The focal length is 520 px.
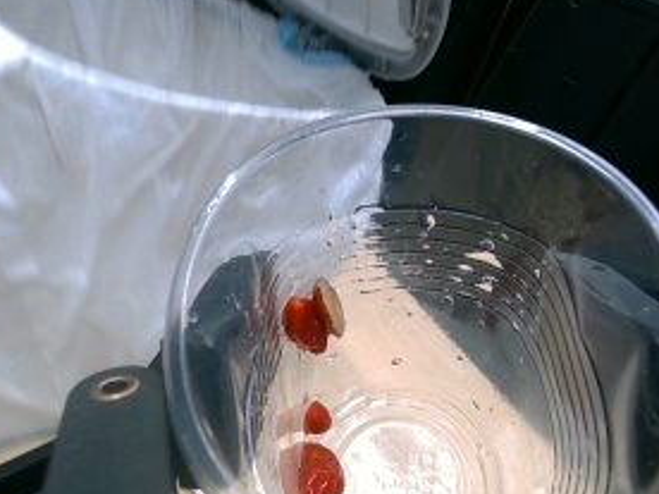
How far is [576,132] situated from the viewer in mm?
1480

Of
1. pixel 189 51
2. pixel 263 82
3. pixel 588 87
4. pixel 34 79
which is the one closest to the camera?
pixel 34 79

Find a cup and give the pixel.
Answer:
(442, 328)

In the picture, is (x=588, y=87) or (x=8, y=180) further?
(x=588, y=87)

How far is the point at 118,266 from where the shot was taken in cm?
18.6

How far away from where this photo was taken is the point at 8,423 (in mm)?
223

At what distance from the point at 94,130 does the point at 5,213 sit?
4.1cm

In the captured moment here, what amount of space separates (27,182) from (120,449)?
0.430 feet

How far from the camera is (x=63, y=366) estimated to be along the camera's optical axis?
8.17 inches

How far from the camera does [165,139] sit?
0.169 m

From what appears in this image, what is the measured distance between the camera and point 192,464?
6.9cm

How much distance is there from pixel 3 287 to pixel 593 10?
1579 millimetres

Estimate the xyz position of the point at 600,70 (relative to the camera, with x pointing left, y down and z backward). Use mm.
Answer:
(-757, -493, -1402)

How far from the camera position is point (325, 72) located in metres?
0.296

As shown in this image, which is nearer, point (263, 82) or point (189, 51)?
point (263, 82)

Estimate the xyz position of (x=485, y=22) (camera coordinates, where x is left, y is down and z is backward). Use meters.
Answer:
(-0.448, -0.642, -1.461)

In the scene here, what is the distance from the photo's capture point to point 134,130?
0.163 meters

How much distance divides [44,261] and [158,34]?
20.4 centimetres
